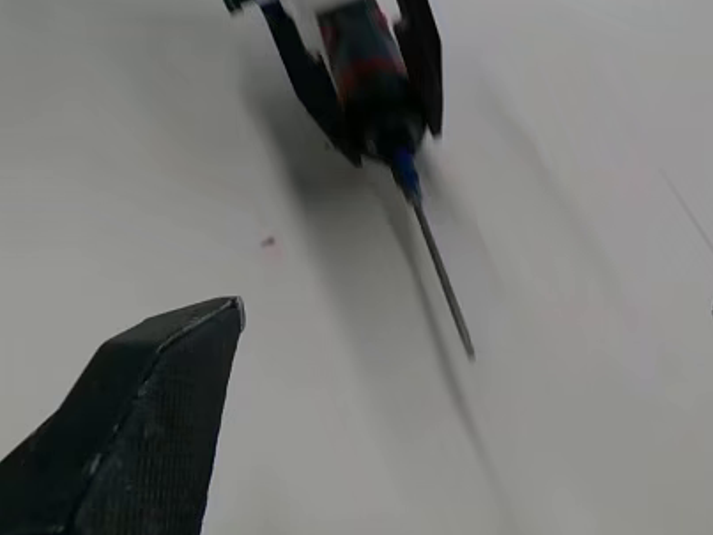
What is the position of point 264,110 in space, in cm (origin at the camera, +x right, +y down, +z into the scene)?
(-4.1, -7.1, 31.8)

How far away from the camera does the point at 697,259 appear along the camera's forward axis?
13.34 inches

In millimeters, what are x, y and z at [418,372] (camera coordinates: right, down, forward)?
(24, 40, 268)

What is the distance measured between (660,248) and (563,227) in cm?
5.4

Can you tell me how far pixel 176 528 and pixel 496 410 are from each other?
0.204 m

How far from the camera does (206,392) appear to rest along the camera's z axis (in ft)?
0.289

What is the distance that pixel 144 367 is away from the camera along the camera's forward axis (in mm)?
73

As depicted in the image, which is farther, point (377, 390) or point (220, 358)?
point (377, 390)

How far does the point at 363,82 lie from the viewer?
0.926 ft

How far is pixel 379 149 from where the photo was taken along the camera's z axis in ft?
0.933

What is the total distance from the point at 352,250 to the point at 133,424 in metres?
0.225

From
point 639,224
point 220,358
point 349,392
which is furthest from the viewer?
point 639,224

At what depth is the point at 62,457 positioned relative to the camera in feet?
0.208

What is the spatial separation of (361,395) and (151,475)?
19.1 cm

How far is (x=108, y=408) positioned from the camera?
0.068 m

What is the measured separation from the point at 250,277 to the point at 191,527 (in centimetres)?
19.5

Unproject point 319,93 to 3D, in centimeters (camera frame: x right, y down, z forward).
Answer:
(-1.4, -7.0, 27.9)

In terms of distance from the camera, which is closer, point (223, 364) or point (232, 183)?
point (223, 364)

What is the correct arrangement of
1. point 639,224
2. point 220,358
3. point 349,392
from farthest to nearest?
point 639,224, point 349,392, point 220,358

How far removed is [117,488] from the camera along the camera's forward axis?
65mm

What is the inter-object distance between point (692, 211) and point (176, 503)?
0.349 meters

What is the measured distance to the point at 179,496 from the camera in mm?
79

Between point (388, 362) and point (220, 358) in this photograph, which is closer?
point (220, 358)
